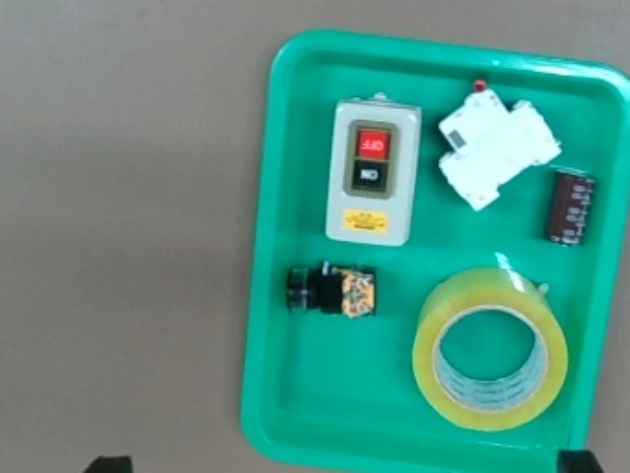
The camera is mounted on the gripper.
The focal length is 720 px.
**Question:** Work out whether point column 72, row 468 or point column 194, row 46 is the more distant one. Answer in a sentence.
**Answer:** Looking at point column 72, row 468 and point column 194, row 46, the one further back is point column 72, row 468.

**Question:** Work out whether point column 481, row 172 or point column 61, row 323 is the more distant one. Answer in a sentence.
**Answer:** Looking at point column 481, row 172 and point column 61, row 323, the one further back is point column 61, row 323.

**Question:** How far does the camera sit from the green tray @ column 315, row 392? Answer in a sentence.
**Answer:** From the lens, the green tray @ column 315, row 392 is about 58.8 centimeters away.

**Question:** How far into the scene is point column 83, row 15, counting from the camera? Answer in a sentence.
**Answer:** Looking through the camera, point column 83, row 15 is about 54.5 centimeters away.

